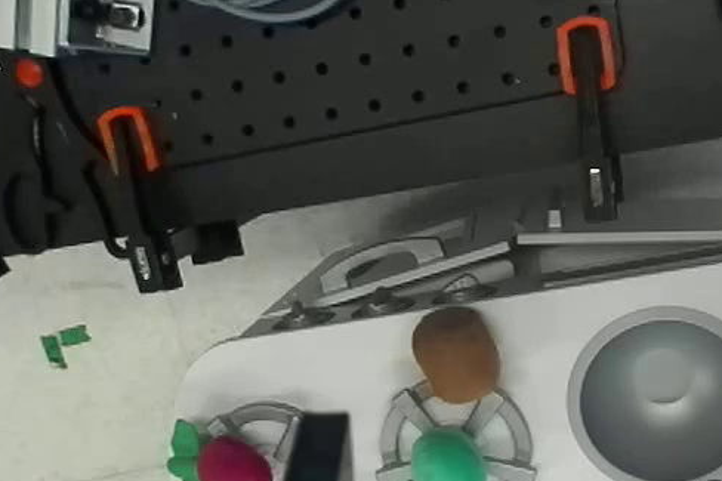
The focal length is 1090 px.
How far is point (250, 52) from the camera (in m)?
0.623
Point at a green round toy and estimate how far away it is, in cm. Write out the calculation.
Position in the image: (449, 465)
Edges: (412, 468), (484, 468)
Apparent span = 484 − 412 = 72 px
Physical span ≈ 5.8 cm
Depth = focal length × physical span ÷ apparent span = 1090 × 5.8 ÷ 72 = 87.8 cm
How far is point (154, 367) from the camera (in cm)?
150.9
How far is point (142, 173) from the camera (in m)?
0.646
